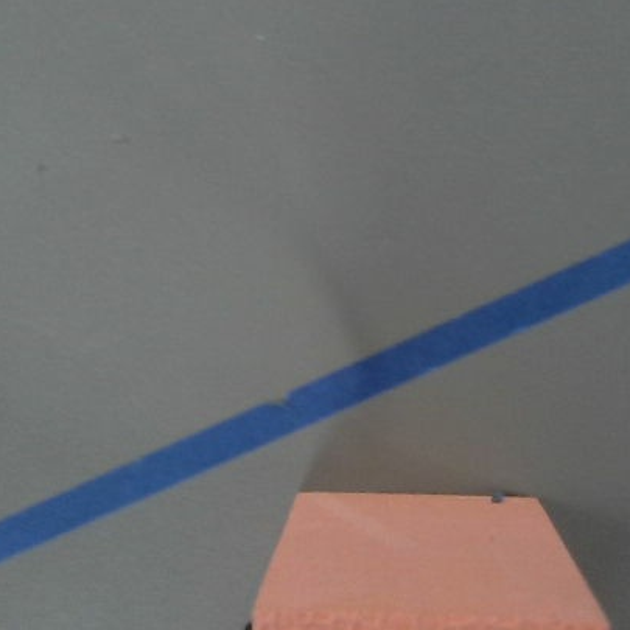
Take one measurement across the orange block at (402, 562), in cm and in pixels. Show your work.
Actual span ≈ 5.8 cm
Opposite edges: (271, 562), (573, 562)
Span in pixels = 573 − 271 = 302 px
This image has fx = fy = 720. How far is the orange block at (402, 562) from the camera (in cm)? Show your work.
Depth = focal length × actual span ÷ span in pixels = 720 × 5.8 ÷ 302 = 13.8 cm
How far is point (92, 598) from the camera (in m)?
0.187
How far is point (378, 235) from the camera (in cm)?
18.0
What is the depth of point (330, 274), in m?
0.181
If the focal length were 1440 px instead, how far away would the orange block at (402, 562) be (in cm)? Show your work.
Depth = focal length × actual span ÷ span in pixels = 1440 × 5.8 ÷ 302 = 27.7 cm
